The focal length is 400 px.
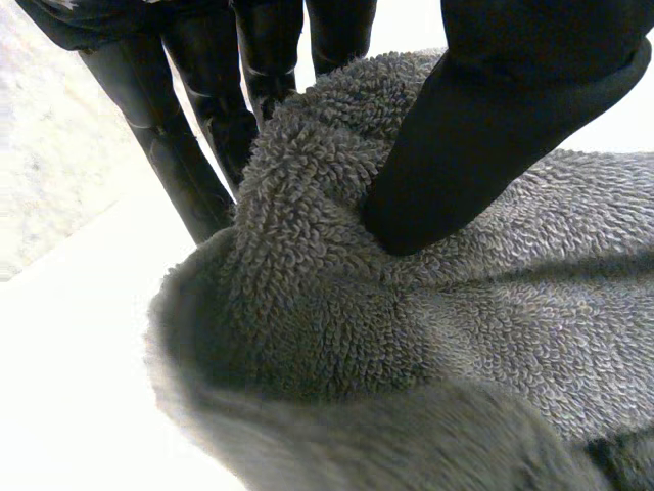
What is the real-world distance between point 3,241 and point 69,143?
0.156m

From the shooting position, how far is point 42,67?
0.501 metres

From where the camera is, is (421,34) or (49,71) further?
(421,34)

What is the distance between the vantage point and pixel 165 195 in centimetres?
54.1

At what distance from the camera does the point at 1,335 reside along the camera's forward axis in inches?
16.63

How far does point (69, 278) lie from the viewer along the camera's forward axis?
1.517ft

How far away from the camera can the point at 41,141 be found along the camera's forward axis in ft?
1.709

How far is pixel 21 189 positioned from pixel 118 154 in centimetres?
12.7

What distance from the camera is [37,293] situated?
46.9cm

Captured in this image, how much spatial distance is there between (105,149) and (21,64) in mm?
130

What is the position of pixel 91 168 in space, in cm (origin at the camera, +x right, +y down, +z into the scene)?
(-33.5, -11.4, 56.4)

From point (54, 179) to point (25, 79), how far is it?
12.6 cm

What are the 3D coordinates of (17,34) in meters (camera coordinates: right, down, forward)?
(-0.373, -0.258, 0.479)

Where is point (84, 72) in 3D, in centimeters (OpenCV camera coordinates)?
(-32.4, -23.5, 52.8)

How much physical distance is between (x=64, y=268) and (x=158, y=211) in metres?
0.132

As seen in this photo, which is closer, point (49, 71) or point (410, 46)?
point (49, 71)

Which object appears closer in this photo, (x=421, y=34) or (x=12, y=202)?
(x=12, y=202)

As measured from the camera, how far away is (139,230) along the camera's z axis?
1.608 ft

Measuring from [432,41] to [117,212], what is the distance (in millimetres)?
540

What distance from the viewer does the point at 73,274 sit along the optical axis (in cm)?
46.8

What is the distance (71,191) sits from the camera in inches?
21.92
